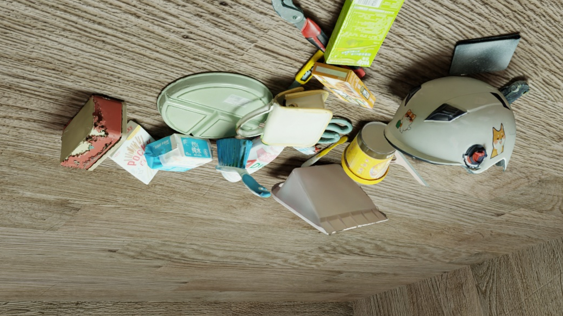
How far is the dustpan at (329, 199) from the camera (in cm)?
129.2
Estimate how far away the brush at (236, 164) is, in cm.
100.4
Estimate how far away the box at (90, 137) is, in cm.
95.3
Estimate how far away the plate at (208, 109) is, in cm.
99.7
